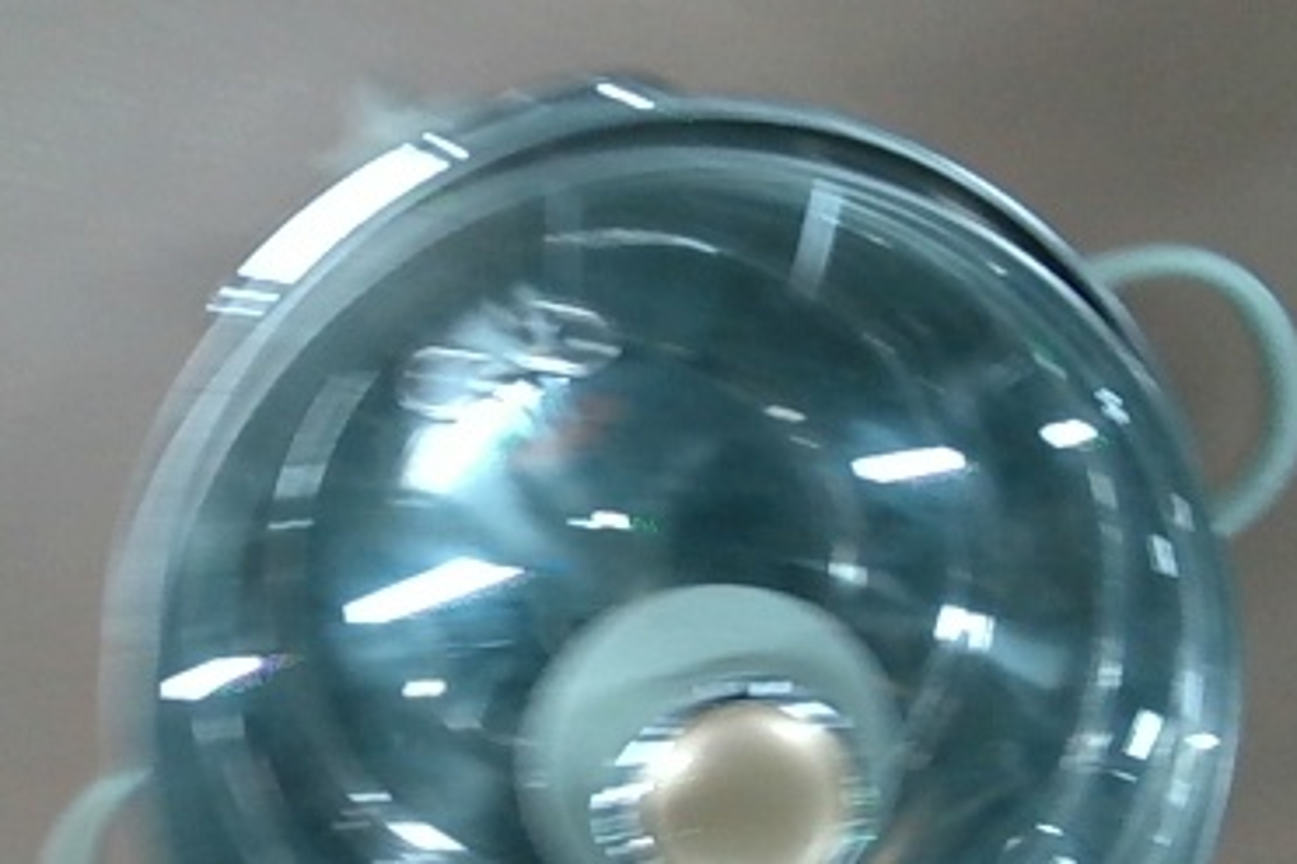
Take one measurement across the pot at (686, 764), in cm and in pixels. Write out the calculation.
Real size ≈ 26.9 cm
Edge pixels: (128, 530), (1220, 803)
Apparent size = √((1220 - 128)² + (803 - 530)²) = 1126 px
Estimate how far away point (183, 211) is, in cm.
39.6
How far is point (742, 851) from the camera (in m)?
0.25
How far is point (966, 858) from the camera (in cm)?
35.5
